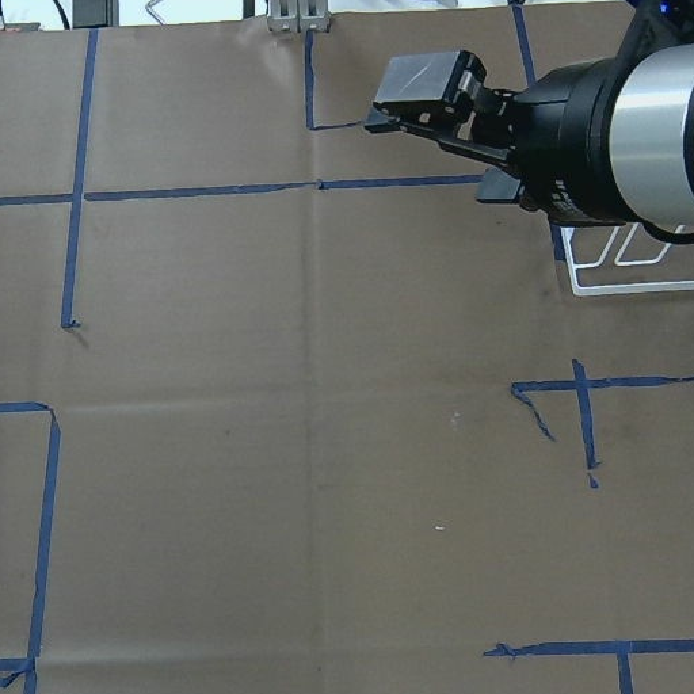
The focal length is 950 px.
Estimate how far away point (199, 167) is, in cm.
100.0
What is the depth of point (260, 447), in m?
0.867
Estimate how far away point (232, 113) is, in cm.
103.2
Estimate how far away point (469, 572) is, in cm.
80.6
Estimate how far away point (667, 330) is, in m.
0.898
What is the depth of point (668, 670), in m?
0.769
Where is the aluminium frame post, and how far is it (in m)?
(297, 2), 1.029 m
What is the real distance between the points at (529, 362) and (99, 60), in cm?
59.6
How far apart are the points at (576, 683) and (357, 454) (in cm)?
26.7
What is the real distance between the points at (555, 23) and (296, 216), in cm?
37.6
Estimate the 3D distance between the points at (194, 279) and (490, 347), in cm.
29.9
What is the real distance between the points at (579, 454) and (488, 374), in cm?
11.0
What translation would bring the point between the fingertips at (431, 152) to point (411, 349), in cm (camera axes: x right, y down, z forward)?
2.9, 9.6, 33.4
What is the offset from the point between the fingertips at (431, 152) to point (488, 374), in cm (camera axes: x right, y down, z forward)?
9.9, 12.1, 31.6
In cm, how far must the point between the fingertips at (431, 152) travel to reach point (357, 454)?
35.4
